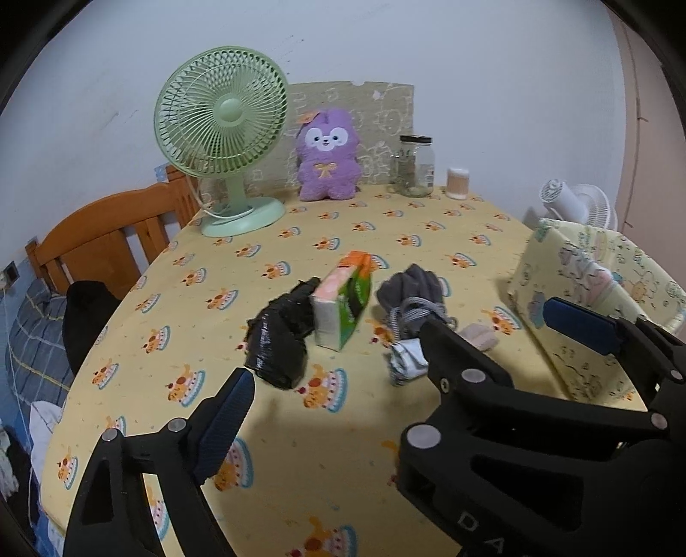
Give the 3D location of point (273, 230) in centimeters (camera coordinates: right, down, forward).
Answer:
(-12.1, -11.6, 41.9)

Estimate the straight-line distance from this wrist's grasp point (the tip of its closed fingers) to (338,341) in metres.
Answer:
0.073

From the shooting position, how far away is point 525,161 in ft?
1.982

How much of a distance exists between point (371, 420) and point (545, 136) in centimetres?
95.5

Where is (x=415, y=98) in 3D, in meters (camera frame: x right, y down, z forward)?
(0.172, -0.501, 0.499)

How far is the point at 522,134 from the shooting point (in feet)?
1.805

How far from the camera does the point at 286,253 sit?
0.351 metres

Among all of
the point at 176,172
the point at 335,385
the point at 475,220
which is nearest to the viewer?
the point at 335,385

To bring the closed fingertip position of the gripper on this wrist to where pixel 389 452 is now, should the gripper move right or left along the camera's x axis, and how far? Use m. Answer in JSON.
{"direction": "right", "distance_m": 0.027}

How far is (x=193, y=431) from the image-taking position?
2.61 inches

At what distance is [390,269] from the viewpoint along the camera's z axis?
0.307m

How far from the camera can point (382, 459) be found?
14.0 centimetres

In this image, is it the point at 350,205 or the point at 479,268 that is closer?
the point at 479,268

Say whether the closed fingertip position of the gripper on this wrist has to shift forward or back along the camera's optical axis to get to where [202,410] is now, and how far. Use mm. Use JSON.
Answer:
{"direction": "back", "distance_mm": 55}

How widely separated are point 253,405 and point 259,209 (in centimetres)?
39.1

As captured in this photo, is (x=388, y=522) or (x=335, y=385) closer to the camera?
(x=388, y=522)

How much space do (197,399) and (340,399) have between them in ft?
0.368

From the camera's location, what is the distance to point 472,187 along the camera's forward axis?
2.162 ft

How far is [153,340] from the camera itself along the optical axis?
0.223 metres

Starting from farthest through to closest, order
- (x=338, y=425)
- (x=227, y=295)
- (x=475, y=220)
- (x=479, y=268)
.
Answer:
1. (x=475, y=220)
2. (x=479, y=268)
3. (x=227, y=295)
4. (x=338, y=425)

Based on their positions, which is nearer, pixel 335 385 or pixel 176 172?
pixel 335 385

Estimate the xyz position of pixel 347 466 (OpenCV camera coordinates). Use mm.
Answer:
(1, 100, 137)

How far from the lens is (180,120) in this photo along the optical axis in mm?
248

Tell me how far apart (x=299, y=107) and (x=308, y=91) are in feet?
0.158

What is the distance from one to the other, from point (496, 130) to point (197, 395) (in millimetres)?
869

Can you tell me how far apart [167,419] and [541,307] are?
325mm

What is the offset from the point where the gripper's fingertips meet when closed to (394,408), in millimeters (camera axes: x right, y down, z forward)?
(33, 40, 38)
